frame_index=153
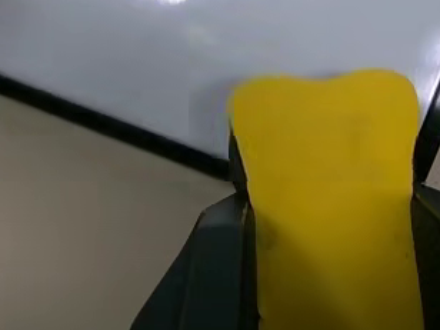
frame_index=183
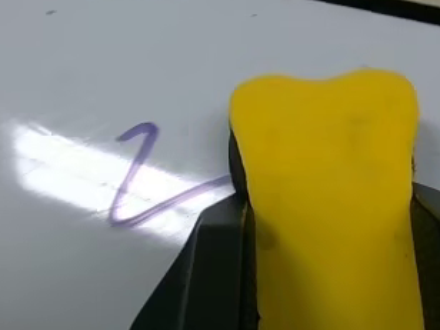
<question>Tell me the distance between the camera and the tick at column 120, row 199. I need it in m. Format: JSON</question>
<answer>{"answer_m": 0.126}</answer>
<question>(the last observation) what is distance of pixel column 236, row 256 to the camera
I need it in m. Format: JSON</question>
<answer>{"answer_m": 0.077}</answer>
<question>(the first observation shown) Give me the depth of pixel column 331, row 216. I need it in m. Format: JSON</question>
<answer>{"answer_m": 0.087}</answer>
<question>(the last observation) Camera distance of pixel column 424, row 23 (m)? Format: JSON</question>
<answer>{"answer_m": 0.129}</answer>
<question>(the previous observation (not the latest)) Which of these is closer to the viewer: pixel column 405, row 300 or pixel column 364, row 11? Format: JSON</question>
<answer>{"answer": "pixel column 405, row 300"}</answer>
